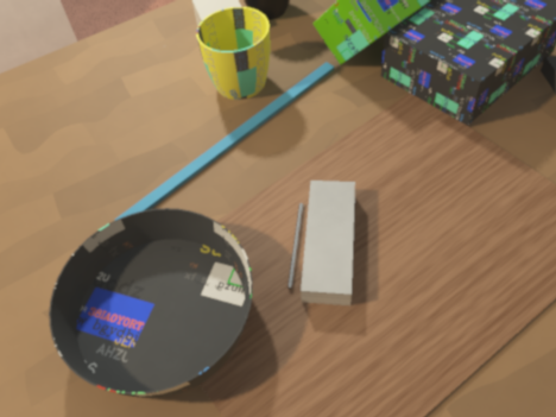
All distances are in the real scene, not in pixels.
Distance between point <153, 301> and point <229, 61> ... 22.3 centimetres
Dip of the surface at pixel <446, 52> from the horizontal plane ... 0°
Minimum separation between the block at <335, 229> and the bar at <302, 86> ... 9.1 centimetres
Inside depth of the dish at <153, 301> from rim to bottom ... 3.1 centimetres
